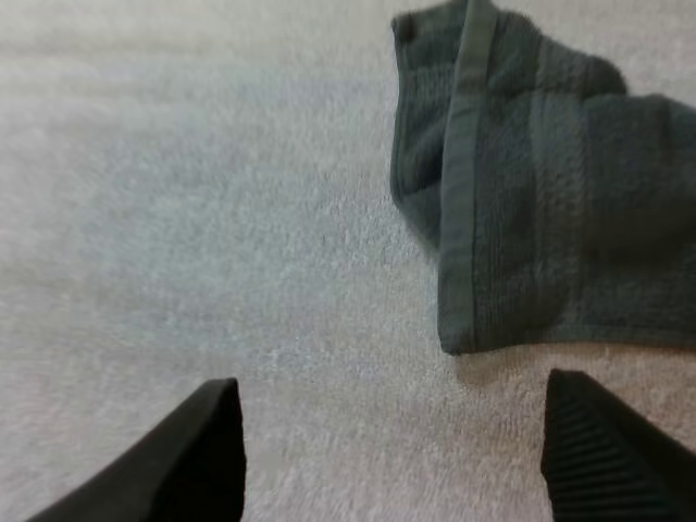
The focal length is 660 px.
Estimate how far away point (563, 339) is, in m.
0.329
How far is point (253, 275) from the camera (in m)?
0.383
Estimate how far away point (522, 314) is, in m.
0.331
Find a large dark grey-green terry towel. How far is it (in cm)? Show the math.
Location: (547, 182)
Endpoints: (543, 36), (543, 340)
Size in the image = 340 − 36 = 304 px
Physical size ≈ 17.0 cm
Distance from the camera = focal length × physical size ÷ size in the image = 660 × 17.0 ÷ 304 = 36.9 cm
